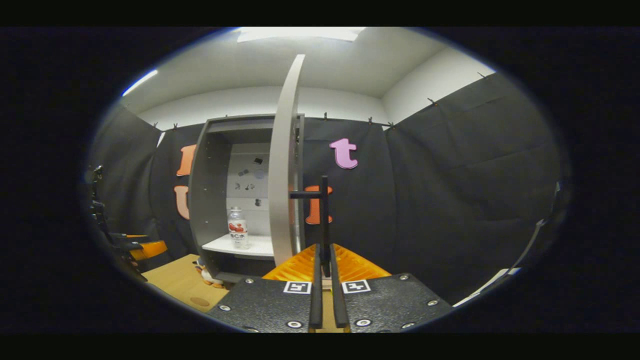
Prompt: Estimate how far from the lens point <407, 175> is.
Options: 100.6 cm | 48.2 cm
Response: 100.6 cm

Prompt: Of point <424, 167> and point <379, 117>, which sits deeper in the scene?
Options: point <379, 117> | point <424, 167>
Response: point <379, 117>

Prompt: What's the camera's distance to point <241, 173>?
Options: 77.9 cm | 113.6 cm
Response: 77.9 cm

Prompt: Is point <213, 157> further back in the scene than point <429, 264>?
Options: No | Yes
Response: No

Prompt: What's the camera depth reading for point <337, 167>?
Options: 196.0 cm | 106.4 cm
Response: 106.4 cm

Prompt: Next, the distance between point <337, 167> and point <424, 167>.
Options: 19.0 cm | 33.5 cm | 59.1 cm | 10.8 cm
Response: 59.1 cm

